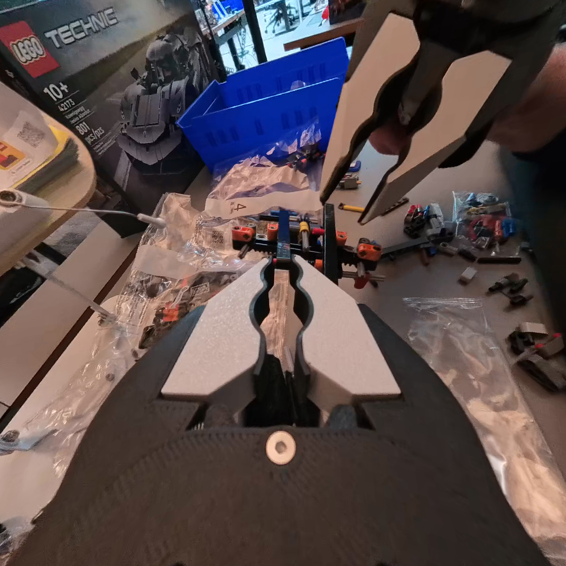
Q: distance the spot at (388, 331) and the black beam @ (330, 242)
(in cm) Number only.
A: 8.8
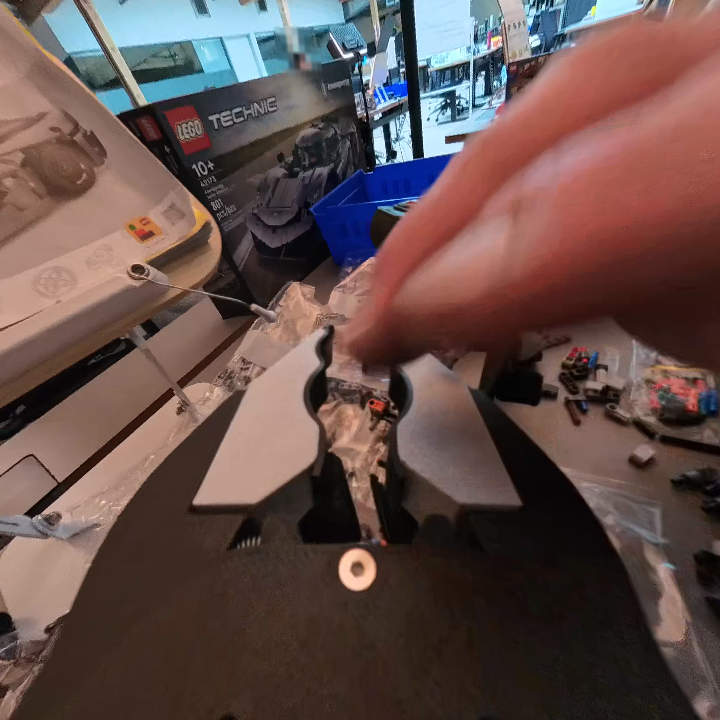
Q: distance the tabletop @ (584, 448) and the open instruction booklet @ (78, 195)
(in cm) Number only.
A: 38.5
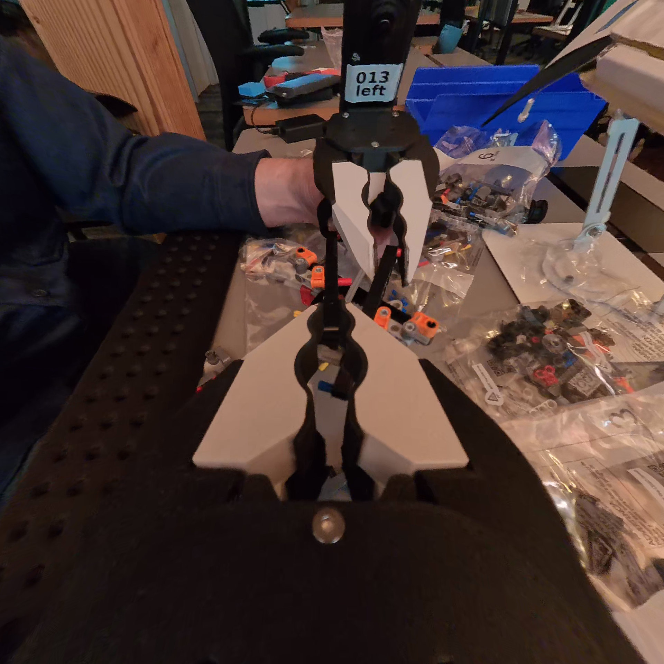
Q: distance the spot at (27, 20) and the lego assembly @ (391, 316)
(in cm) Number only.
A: 321.8
